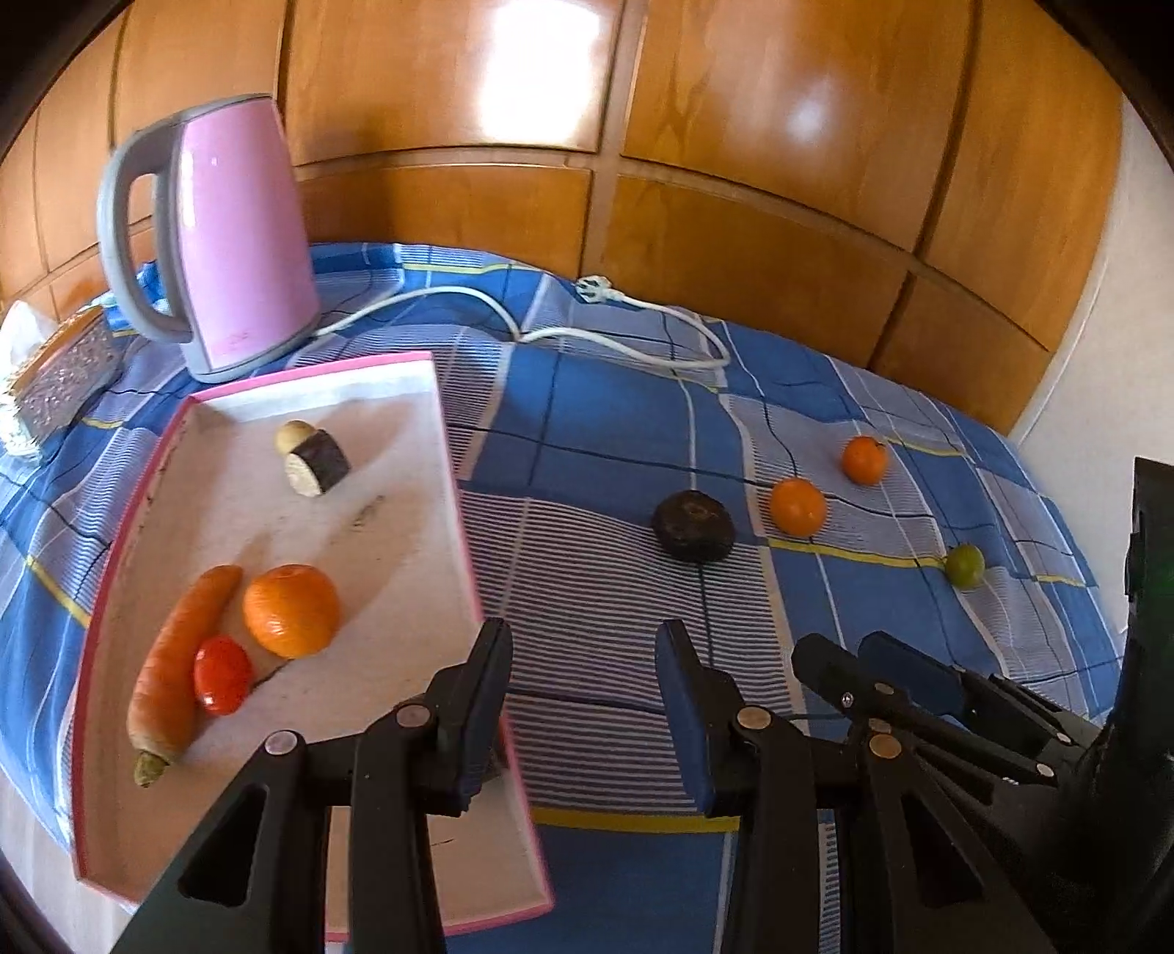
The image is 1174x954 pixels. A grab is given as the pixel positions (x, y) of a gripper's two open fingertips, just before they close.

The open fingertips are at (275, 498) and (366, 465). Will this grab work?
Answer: Yes

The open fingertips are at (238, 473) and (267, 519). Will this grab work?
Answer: No

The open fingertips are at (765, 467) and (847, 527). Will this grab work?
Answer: No

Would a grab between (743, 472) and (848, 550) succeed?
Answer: Yes

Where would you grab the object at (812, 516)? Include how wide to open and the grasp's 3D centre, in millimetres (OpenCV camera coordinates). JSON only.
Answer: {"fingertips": [[749, 483], [835, 549]], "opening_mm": 68, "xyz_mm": [128, 3, 254]}

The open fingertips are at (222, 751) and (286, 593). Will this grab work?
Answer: No

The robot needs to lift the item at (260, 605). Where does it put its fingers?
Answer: [[279, 685], [324, 569]]

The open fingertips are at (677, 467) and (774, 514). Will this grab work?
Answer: No

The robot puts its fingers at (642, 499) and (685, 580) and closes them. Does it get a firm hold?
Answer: No

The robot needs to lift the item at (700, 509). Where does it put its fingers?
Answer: [[637, 504], [748, 561]]

